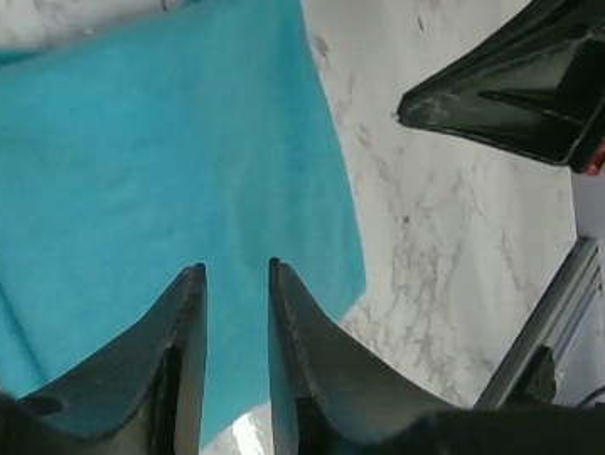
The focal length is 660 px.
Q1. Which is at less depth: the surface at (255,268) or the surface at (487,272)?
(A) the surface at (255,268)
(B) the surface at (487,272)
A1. (A)

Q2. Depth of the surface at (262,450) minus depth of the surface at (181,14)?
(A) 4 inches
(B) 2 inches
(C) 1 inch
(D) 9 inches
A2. (A)

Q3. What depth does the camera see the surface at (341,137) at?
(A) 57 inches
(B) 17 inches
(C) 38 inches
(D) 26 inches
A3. (B)

